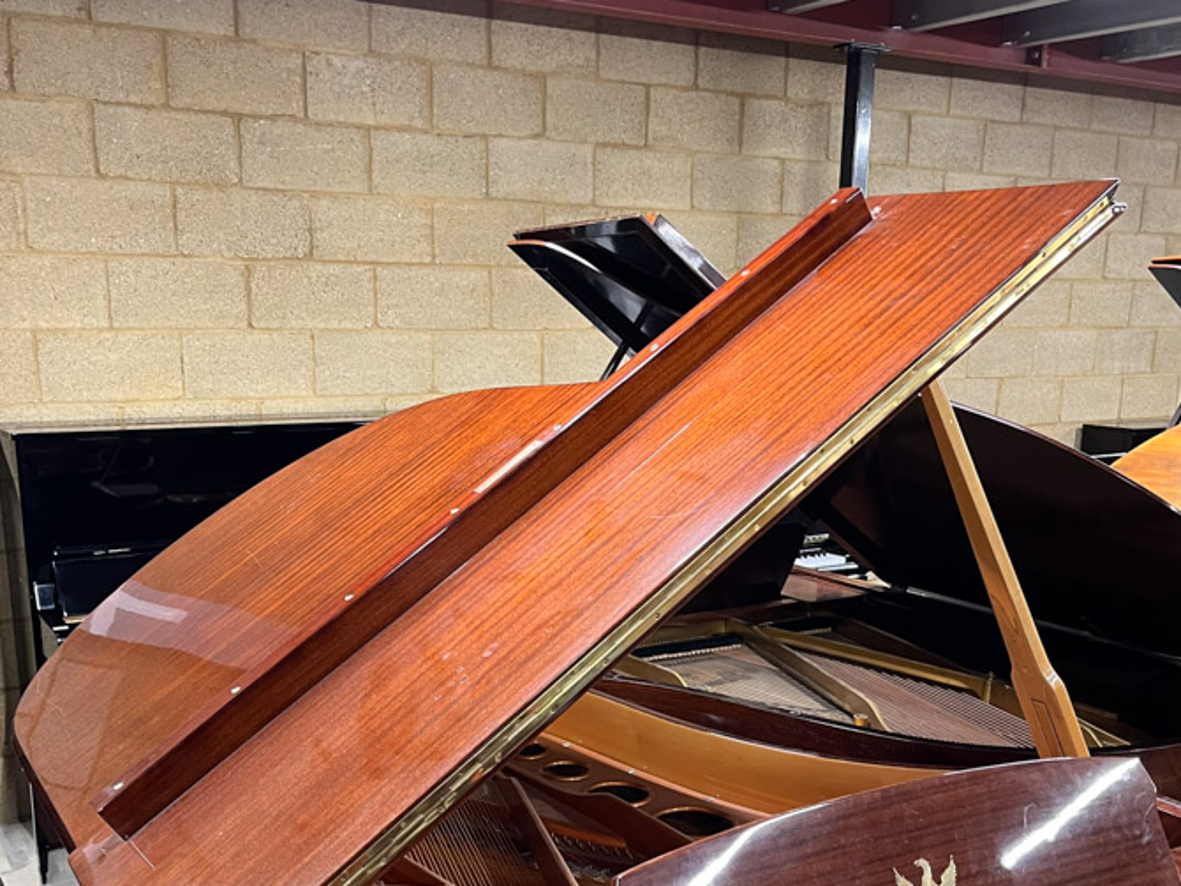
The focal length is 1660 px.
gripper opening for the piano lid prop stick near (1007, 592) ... 5 cm
